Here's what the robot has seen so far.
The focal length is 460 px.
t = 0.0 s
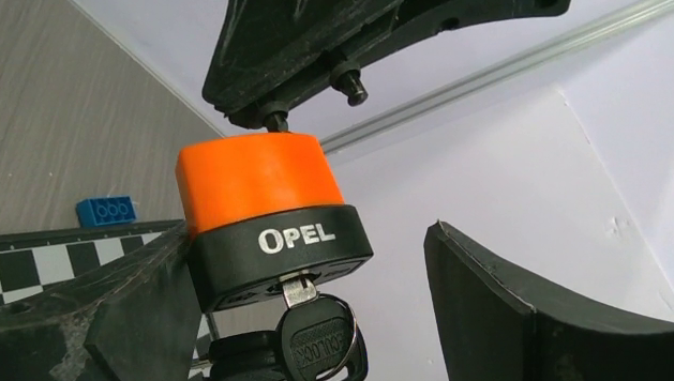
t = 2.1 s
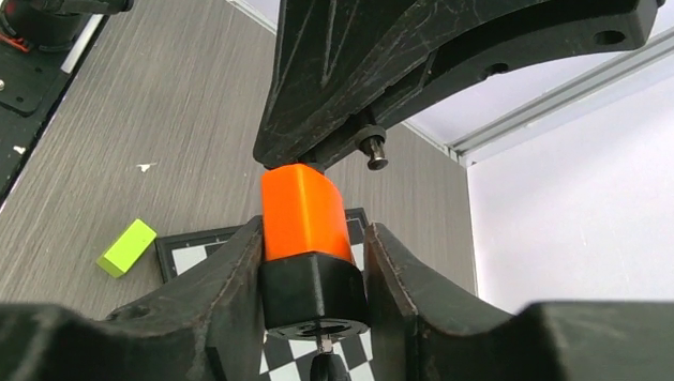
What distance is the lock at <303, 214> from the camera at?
Around 125 mm.

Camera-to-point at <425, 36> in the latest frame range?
Around 127 mm.

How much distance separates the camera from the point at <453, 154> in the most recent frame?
Around 1005 mm.

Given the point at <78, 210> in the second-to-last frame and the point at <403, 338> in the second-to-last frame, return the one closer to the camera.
The point at <78, 210> in the second-to-last frame.

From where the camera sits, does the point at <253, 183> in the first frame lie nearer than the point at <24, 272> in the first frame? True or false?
True.

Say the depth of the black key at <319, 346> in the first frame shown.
Around 114 mm.

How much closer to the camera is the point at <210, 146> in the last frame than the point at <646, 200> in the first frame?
148 mm.

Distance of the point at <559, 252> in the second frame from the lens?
Around 776 mm.

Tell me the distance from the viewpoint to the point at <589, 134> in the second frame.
Around 825 mm.

